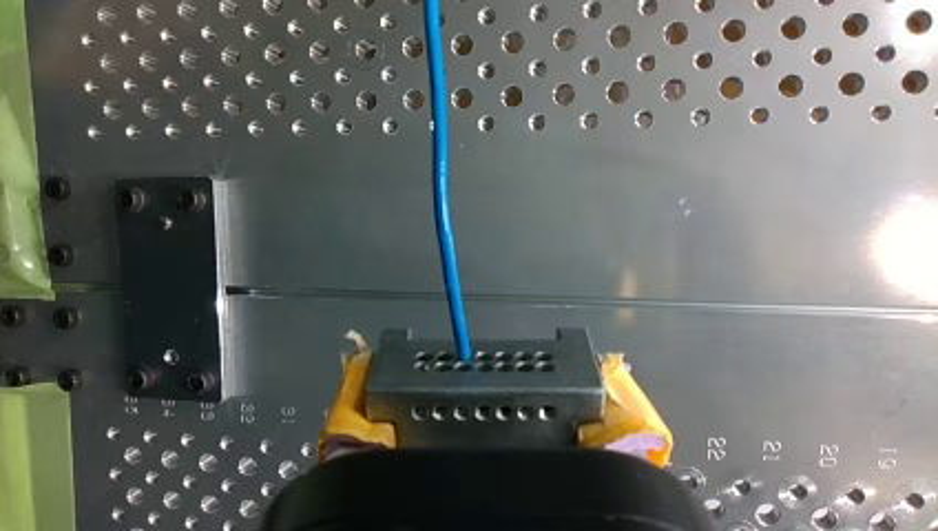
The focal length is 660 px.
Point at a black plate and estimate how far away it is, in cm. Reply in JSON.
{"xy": [171, 288], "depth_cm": 29.7}
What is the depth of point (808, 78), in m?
0.237
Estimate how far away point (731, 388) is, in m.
0.255
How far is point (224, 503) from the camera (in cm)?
30.8
